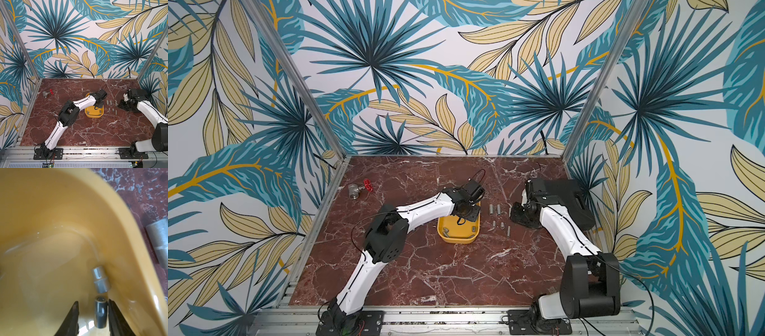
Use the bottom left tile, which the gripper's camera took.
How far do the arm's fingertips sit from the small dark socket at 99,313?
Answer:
around 1.0 centimeters
